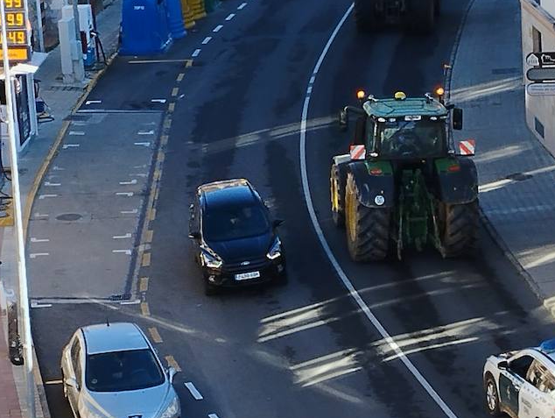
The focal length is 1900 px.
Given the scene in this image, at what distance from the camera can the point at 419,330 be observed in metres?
34.8

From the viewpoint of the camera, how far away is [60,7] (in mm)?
58283

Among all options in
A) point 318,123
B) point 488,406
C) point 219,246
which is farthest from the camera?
point 318,123

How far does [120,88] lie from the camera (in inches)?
2127

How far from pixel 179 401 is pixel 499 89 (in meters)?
23.5

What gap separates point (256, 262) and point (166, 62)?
21.2m

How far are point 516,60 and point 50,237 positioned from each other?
1885 centimetres

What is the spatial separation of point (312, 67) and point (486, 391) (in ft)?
82.5

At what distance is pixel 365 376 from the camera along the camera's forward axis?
32.9 m

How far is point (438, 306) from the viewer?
3595 centimetres

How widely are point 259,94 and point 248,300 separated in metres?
16.6

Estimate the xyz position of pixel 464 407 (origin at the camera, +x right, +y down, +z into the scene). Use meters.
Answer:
(3.09, 3.29, 31.36)

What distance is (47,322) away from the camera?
36423mm

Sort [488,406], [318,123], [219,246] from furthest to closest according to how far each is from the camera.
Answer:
[318,123] → [219,246] → [488,406]

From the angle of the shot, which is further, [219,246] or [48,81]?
[48,81]

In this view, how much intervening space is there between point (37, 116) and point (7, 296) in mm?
13921

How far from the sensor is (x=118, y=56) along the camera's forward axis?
190ft

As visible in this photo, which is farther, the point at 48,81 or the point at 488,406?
the point at 48,81

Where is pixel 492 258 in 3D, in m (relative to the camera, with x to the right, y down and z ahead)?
(4.34, 1.01, 38.32)

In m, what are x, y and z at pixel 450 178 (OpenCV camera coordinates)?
(3.39, -0.60, 37.26)

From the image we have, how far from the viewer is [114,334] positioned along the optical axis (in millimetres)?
32074

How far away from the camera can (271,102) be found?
170 feet

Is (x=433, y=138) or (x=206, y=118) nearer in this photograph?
(x=433, y=138)
